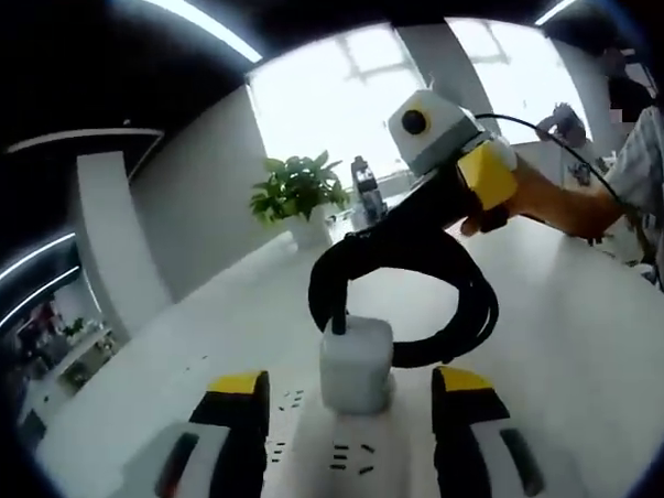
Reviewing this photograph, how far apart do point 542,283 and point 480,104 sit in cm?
247.0

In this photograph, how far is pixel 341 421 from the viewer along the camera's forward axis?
10.6cm

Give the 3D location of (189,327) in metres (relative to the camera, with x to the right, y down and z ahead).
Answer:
(-0.335, 0.176, 0.450)

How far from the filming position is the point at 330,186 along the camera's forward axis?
82.7 cm

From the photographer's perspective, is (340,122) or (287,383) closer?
(287,383)

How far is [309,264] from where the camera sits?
1.935 ft

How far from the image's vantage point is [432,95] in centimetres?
15.8

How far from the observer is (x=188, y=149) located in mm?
2272

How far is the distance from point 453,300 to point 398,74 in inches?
98.32

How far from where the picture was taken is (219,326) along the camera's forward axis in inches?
15.48

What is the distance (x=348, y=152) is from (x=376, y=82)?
0.837 metres

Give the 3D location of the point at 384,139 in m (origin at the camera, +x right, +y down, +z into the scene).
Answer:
(0.493, -1.062, 2.034)

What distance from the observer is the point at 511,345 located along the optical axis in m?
0.132

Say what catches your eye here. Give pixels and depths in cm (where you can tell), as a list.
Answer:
- bottle (360, 185): 77.1 cm
- white power strip (349, 462): 8.0 cm
- white charger (355, 364): 10.1 cm
- potted plant (295, 191): 76.4 cm
- white desk (598, 352)

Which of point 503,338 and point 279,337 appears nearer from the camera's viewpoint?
point 503,338

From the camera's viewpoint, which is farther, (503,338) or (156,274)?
(156,274)

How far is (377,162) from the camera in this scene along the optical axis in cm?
210.8

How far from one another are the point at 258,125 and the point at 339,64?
3.498ft
